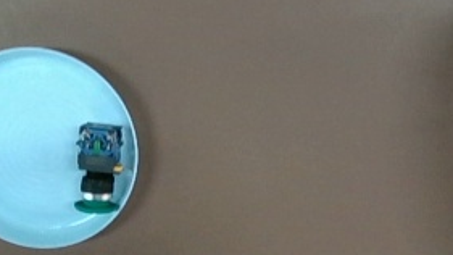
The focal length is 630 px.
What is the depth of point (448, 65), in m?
0.549
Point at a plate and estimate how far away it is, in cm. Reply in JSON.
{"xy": [13, 112], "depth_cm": 57.2}
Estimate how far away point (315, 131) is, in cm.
56.7
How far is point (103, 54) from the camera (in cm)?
56.0
